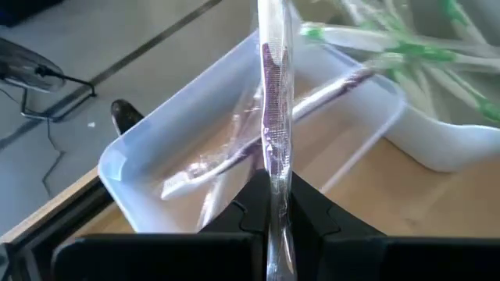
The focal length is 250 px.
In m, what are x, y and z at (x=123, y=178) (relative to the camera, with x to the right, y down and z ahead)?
(-0.102, 0.028, 0.201)

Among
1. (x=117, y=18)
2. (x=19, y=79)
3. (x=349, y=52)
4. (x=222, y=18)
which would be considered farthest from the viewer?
(x=117, y=18)

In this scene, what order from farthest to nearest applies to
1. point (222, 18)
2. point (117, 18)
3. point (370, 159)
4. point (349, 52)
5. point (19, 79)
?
1. point (117, 18)
2. point (222, 18)
3. point (19, 79)
4. point (370, 159)
5. point (349, 52)

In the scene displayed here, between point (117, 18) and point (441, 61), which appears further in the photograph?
point (117, 18)

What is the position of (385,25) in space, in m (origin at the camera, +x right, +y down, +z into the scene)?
(0.106, -0.092, 0.198)

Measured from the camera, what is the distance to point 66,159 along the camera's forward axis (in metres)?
1.33

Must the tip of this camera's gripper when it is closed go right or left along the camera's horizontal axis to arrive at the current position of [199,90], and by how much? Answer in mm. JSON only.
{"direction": "left", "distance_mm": 52}

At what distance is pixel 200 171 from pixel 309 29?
0.456ft

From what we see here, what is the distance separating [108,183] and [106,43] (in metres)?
1.93

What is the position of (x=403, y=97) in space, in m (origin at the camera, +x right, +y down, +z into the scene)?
(0.100, -0.029, 0.165)

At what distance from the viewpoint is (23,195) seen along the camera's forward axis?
4.089 ft

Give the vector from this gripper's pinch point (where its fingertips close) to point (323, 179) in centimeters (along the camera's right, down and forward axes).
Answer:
(5.0, 1.2, 10.1)

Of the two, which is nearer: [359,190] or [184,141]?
[359,190]

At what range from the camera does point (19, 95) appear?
5.104 ft

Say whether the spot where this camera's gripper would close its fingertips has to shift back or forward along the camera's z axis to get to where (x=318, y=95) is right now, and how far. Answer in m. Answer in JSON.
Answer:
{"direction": "forward", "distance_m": 0.068}

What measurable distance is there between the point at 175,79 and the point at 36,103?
873mm

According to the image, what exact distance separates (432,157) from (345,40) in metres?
0.11

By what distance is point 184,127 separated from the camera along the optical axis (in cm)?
21.7

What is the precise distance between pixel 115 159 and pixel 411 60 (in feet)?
0.77

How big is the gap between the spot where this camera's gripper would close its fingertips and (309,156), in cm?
11.9

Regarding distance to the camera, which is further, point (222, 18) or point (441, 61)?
point (222, 18)

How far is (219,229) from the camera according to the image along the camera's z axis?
0.199 feet

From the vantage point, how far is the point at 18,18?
192.2cm

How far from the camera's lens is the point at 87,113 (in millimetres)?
1461

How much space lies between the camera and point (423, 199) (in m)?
0.19

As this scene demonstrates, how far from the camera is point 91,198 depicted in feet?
0.73

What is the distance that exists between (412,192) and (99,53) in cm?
200.4
